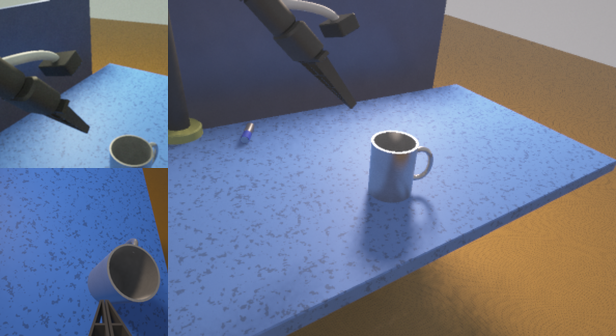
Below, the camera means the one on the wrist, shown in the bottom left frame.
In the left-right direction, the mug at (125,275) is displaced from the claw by 2.4 inches to the right.
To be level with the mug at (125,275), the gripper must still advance 6.3 inches.
